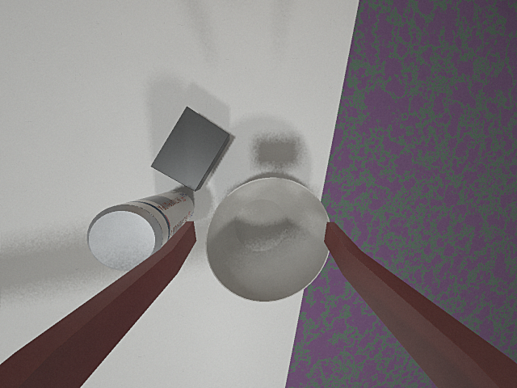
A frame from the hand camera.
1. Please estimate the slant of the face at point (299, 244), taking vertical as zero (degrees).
31
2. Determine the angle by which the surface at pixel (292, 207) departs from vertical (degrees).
35
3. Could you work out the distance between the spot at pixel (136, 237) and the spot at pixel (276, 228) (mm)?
196
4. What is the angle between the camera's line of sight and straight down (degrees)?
11
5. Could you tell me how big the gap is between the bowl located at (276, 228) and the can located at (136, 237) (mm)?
29
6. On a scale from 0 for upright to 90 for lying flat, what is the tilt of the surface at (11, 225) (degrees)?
90
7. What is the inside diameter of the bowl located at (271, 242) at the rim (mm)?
152
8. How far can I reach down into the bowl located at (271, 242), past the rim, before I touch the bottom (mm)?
71
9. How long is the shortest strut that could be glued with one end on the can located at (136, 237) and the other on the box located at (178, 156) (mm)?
16
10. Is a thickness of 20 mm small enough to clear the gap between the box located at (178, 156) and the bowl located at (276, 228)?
Yes.
